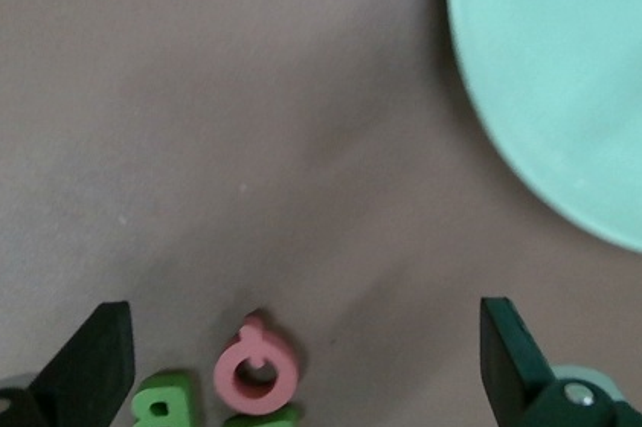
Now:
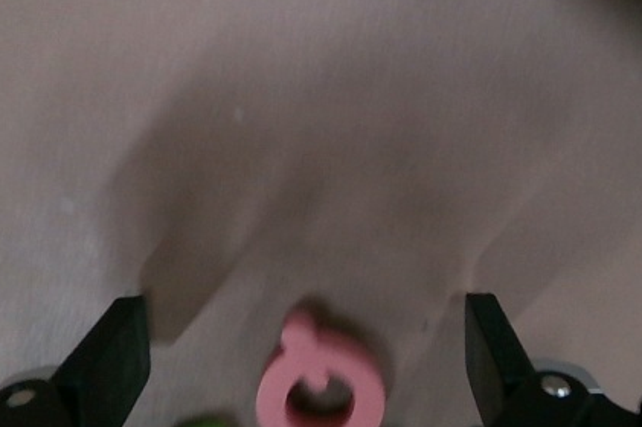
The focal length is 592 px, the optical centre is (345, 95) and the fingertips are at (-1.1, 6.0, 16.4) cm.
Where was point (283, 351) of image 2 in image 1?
[239, 340]
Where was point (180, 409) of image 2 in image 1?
[164, 363]
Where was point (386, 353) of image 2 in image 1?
[304, 353]
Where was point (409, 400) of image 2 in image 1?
[313, 386]
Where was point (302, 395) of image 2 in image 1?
[245, 369]
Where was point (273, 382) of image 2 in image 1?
[228, 358]
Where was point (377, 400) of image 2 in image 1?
[292, 381]
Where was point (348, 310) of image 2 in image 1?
[286, 322]
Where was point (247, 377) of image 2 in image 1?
[212, 351]
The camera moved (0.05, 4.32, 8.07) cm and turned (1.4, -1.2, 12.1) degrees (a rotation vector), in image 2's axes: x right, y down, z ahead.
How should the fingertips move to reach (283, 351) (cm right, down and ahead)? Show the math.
Same point in image 1: (239, 340)
Lens distortion: small
Corrected for the turn = (239, 340) rotated by (-1.4, 1.2, -12.1) degrees = (306, 372)
Parallax in x = 306 - 283 = 23 px
Pixels from centre = 306 - 345 = -39 px
Depth = (focal length * move right - pixels from centre * move ahead) / parallax = (592 * 0.05 - (-39) * 8.07) / 23 = (29.6 - (-314.73)) / 23 = 344.33 / 23 = 15.0 cm
Right of the camera = (x - centre x) * depth / focal length = (283 - 345) * 15.0 / 592 = -1.6 cm
Down from the camera = (y - centre y) * depth / focal length = (351 - 95) * 15.0 / 592 = 6.5 cm
Offset = (right, down, depth) - fingertips = (-1.6, 6.5, 15.0) - (-1.1, 6.0, 16.4) = (-0.5, 0.5, -1.4) cm
Between the fingers? yes
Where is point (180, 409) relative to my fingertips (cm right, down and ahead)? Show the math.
Same point in image 1: (164, 363)
Lens distortion: small
Corrected for the turn = (164, 363) rotated by (-1.4, 1.2, -12.1) degrees = (237, 410)
Parallax in x = 237 - 180 = 57 px
Pixels from centre = 237 - 345 = -108 px
Depth = (focal length * move right - pixels from centre * move ahead) / parallax = (592 * 0.05 - (-108) * 8.07) / 57 = (29.6 - (-871.56)) / 57 = 901.16 / 57 = 15.8 cm
Right of the camera = (x - centre x) * depth / focal length = (180 - 345) * 15.8 / 592 = -4.4 cm
Down from the camera = (y - centre y) * depth / focal length = (409 - 95) * 15.8 / 592 = 8.4 cm
Offset = (right, down, depth) - fingertips = (-4.4, 8.4, 15.8) - (-1.1, 6.0, 16.4) = (-3.3, 2.4, -0.6) cm
Between the fingers? no
